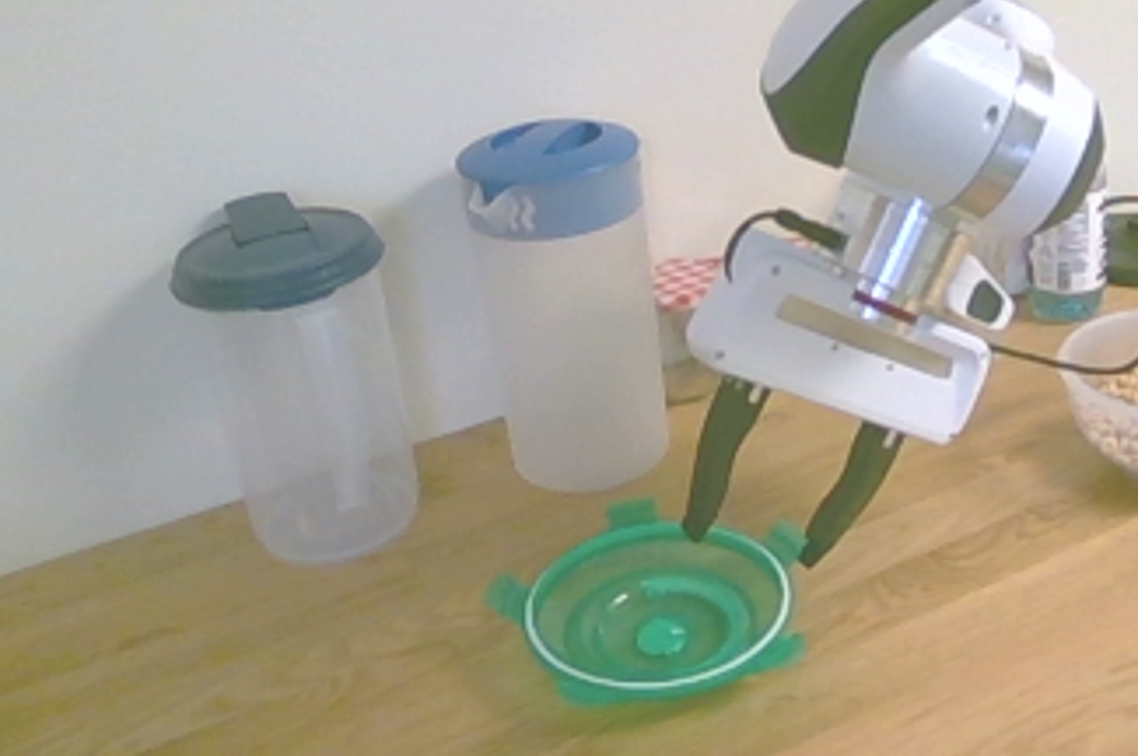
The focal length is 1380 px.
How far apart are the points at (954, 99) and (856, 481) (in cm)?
27.3
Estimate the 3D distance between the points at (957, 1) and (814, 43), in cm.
8.7
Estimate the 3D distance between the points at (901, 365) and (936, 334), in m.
0.028
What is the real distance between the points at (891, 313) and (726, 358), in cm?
10.3
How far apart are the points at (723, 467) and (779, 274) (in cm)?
11.8
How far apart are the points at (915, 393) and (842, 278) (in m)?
0.099
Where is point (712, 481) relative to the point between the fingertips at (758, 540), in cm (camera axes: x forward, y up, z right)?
-3.4, 4.1, -2.6
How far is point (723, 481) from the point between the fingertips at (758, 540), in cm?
6.0
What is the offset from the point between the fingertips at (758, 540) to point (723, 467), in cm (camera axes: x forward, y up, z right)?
-4.1, 5.0, -2.0
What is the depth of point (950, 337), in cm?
83.5
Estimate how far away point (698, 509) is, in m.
0.810
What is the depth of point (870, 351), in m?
0.817
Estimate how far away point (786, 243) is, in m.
0.783
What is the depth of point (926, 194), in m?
0.712
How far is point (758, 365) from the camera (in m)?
0.779
